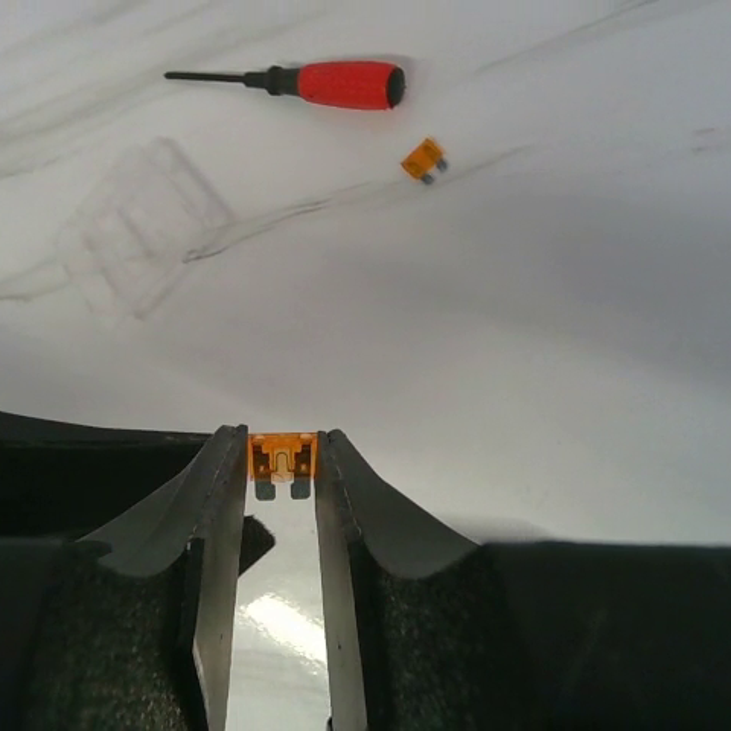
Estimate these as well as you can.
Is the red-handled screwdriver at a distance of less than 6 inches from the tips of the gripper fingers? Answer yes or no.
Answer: no
